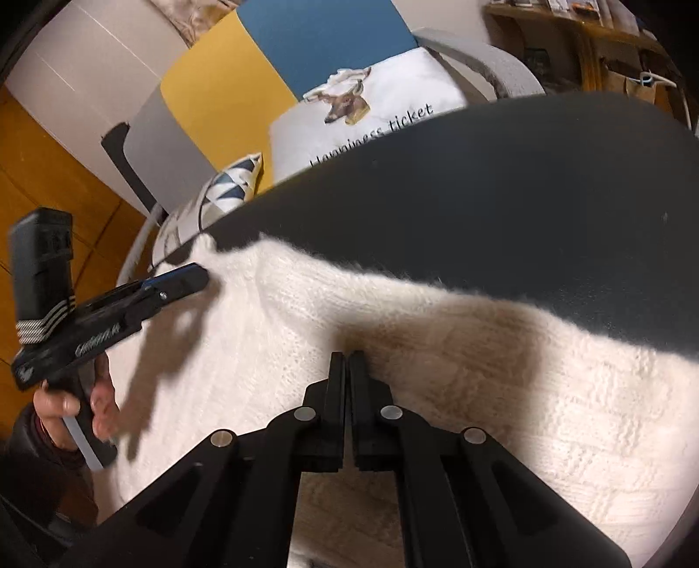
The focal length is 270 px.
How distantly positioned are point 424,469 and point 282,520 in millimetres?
35

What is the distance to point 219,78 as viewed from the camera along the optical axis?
53.6 cm

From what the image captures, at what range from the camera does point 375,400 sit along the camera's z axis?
8.2cm

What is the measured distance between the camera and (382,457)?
63 millimetres

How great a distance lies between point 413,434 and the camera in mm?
64

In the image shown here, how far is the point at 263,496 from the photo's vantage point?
4.5 centimetres

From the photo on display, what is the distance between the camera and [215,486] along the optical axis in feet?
0.15

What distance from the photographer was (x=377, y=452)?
6.3cm

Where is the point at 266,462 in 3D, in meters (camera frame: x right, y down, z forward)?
(-0.019, 0.042, 0.055)

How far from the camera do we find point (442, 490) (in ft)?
0.15

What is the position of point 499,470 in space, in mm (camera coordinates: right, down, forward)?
(41, 47, 51)

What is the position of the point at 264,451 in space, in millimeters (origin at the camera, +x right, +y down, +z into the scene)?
(-20, 41, 58)

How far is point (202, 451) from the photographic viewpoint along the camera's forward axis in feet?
0.18
